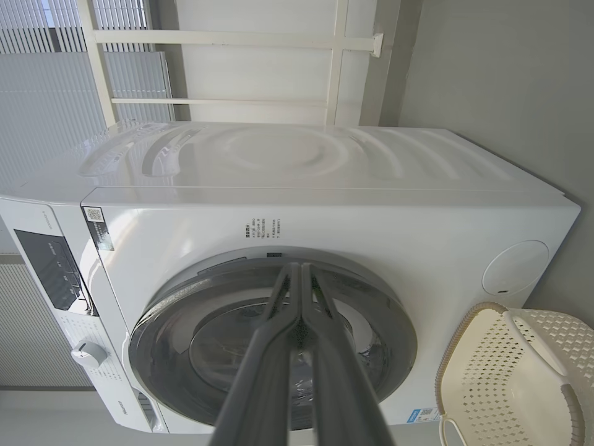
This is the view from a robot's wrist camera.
> Estimate how far the surface at (583, 50) lies from the surface at (21, 376) in the physical scene.
Around 2.642 m
> I'd like the distance from the camera to the surface at (21, 376).
Around 1.670 m
> Camera-to-surface at (312, 51) range?
Around 1.017 m
> If you measured from the camera, would the surface at (133, 332) or the surface at (483, 94) be closer?
The surface at (133, 332)
